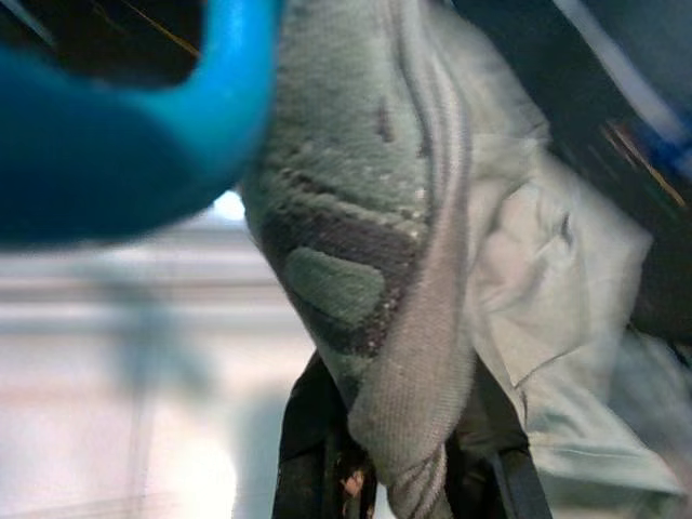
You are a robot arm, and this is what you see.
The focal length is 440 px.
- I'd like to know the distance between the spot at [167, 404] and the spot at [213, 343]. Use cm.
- Straight line: 12.4 cm.
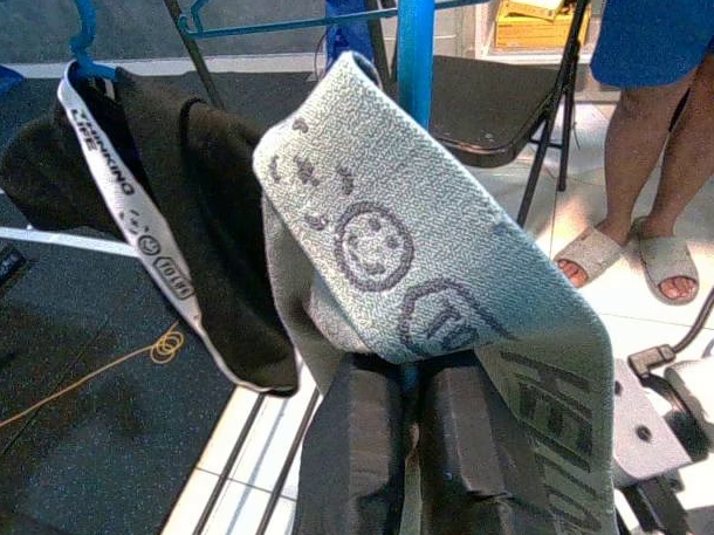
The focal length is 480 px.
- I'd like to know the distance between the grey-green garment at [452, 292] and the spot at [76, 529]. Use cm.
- Straight line: 108.5 cm.
